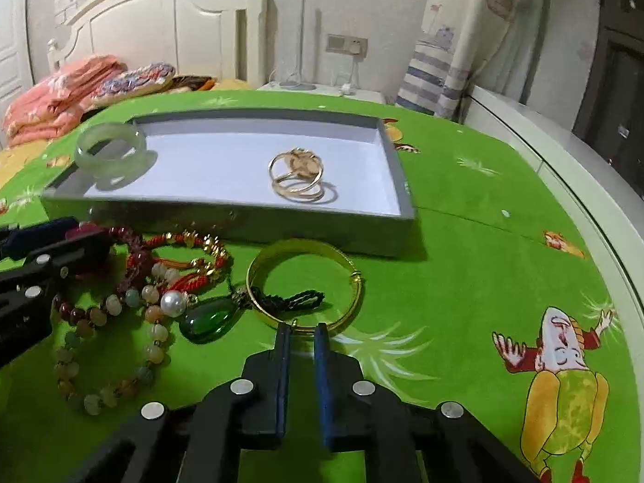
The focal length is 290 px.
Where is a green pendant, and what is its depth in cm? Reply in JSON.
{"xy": [208, 319], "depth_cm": 13.3}
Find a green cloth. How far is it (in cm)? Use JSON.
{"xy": [480, 269], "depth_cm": 16.7}
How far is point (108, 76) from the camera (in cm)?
96.8
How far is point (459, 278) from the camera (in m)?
0.162
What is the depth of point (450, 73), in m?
0.537
